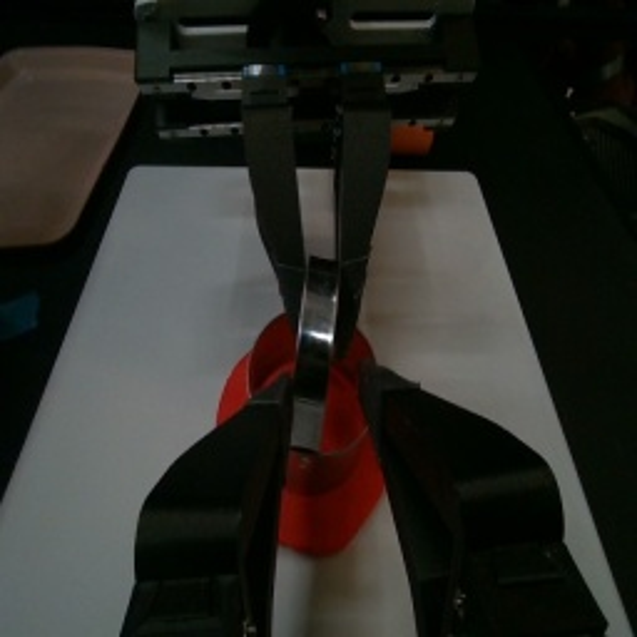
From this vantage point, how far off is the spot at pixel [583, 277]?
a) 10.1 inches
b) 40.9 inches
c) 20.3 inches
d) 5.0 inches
a
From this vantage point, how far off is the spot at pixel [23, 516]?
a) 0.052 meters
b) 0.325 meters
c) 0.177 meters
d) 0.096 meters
c
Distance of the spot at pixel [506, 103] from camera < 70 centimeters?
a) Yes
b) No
a
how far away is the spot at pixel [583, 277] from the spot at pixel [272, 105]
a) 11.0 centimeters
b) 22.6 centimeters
b
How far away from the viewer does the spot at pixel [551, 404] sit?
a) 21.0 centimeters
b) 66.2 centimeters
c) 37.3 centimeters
a
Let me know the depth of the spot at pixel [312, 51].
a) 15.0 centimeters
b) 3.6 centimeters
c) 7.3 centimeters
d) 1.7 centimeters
a
